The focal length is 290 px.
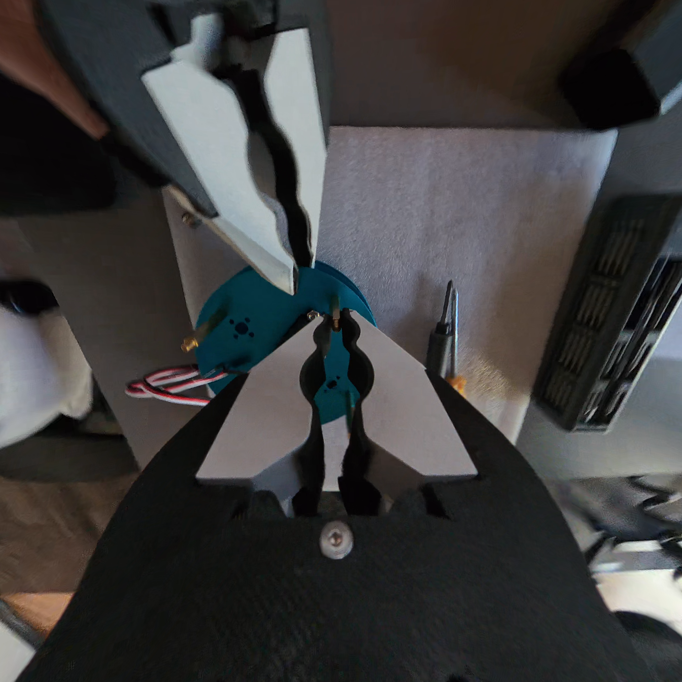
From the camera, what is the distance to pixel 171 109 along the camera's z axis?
86 millimetres

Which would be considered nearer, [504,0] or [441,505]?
[441,505]

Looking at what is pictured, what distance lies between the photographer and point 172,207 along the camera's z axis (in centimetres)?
18.7

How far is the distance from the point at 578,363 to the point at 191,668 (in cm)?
26.6

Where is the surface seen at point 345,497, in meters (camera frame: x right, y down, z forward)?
(0.005, 0.162, 0.297)

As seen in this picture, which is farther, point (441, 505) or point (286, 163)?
point (286, 163)

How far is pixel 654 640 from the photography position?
99.8cm

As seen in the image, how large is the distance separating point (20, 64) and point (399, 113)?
0.165 metres

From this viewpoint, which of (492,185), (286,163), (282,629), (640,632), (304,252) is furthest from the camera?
(640,632)

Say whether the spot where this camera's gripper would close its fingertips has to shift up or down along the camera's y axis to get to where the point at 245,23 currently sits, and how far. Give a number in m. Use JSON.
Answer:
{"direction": "up", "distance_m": 0.095}

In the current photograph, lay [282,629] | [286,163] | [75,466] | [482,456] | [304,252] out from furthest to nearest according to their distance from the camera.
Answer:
[75,466]
[304,252]
[286,163]
[482,456]
[282,629]

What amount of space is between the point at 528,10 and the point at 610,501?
1.926 m

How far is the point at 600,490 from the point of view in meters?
1.324

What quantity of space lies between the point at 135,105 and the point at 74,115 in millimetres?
45

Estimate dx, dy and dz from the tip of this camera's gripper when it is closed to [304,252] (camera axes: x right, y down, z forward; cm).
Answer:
(-1.8, -3.5, 0.4)

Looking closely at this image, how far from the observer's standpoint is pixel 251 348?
0.186m

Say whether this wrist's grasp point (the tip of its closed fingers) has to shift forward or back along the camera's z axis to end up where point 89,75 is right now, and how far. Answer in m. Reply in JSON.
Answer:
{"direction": "back", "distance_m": 0.081}

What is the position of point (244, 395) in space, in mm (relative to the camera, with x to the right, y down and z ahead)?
(-29, 16, 86)

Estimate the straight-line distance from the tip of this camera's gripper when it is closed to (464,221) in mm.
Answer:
115

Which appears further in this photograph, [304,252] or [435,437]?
[304,252]

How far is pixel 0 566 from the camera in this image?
163.5 centimetres

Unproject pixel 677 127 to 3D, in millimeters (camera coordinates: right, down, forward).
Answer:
(204, -129, 173)

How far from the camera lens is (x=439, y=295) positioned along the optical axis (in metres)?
0.214

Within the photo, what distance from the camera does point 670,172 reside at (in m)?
0.183

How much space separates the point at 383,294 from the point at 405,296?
0.67 inches

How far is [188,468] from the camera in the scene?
0.066m

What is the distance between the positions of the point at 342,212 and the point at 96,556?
0.626ft
